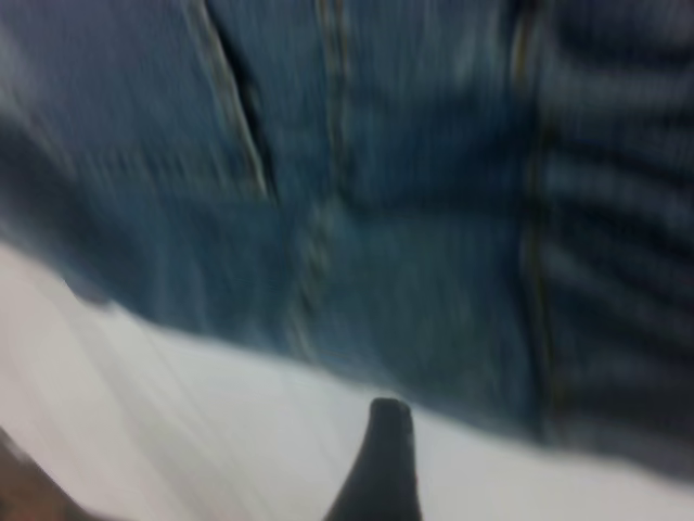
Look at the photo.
[request] distance from camera to the point at (69, 411)? Use a full sentence.
[reply] The camera depth at the point at (69, 411) is 440mm.
[request] How far into the scene is the point at (15, 381), counting from the camera? Use a full sentence.
[reply] The camera is separated from the point at (15, 381) by 470mm.
[request] Estimate the real-world distance between the point at (69, 411) and the point at (15, 381). Use a full sentence.
[reply] The estimated distance from the point at (15, 381) to the point at (69, 411) is 61mm.
